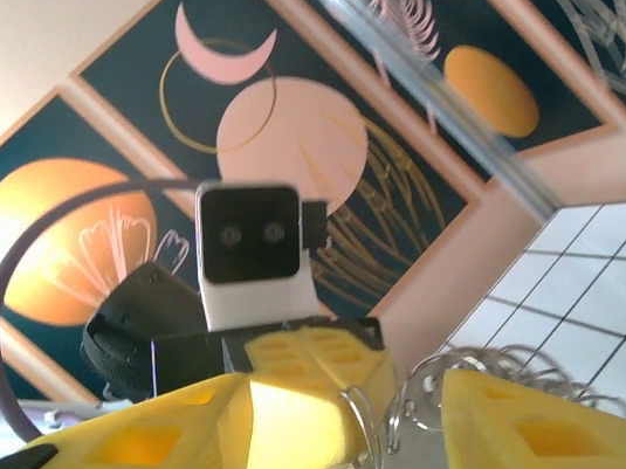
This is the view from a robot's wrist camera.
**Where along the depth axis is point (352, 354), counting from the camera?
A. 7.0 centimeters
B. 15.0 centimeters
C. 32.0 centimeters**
B

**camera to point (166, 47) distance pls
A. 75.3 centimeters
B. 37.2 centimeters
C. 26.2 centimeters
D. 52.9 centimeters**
A

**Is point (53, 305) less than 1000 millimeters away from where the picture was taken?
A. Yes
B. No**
A

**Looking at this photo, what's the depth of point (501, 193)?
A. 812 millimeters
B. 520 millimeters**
A

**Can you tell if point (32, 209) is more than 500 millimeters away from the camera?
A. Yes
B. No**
A

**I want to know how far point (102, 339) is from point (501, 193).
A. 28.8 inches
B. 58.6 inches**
A

